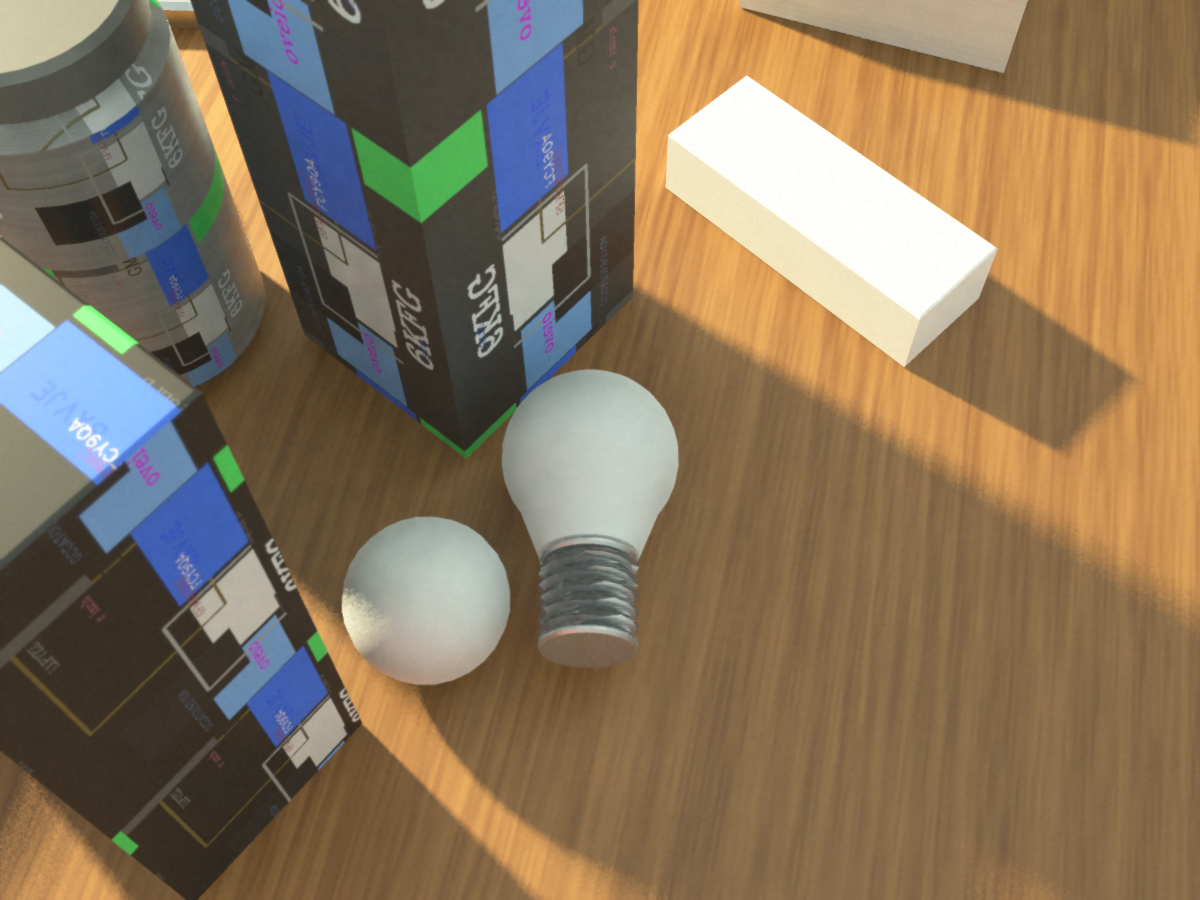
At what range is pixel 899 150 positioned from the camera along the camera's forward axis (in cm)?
45.2

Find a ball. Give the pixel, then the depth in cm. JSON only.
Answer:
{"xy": [426, 600], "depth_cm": 32.6}

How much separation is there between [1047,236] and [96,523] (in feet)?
1.059

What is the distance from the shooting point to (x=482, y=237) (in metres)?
0.327

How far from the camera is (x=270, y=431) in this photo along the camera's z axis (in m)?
0.399

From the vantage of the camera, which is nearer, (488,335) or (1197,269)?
(488,335)

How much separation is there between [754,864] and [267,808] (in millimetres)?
121

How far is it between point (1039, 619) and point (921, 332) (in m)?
0.089

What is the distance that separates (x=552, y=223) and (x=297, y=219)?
0.066 metres

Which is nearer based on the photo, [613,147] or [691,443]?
[613,147]

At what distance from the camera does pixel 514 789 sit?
34.4cm

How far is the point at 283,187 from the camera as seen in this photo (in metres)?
0.343

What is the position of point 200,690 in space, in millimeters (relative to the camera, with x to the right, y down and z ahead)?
(-80, 48, 271)

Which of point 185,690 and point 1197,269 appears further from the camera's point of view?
point 1197,269

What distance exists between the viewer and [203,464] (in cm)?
22.7

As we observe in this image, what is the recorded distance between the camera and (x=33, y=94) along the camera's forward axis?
11.79 inches

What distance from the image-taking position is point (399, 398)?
39.6 cm

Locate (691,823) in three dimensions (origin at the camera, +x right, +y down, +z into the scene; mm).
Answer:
(23, 94, 339)

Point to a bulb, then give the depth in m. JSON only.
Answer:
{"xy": [589, 506], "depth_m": 0.341}
